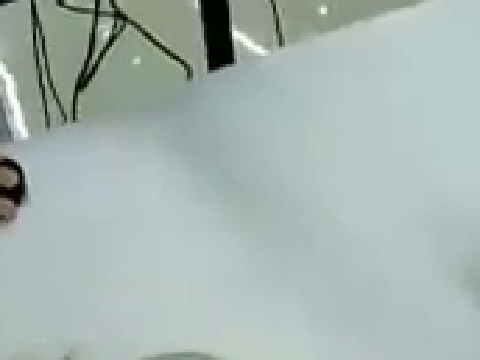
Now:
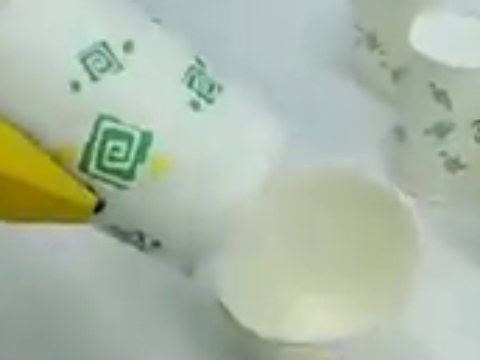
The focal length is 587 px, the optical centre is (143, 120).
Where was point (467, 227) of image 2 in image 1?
out of view
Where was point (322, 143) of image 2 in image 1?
out of view
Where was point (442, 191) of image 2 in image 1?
out of view
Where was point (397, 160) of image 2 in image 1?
out of view
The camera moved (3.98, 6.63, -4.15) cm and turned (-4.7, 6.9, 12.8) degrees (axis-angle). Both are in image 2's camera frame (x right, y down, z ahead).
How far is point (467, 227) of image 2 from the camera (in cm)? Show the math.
Same point in image 1: out of view, so can't triangulate
Depth by eye ≈ 27.3 cm
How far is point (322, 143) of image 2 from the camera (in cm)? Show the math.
Same point in image 1: out of view, so can't triangulate
Depth by eye ≈ 34.6 cm
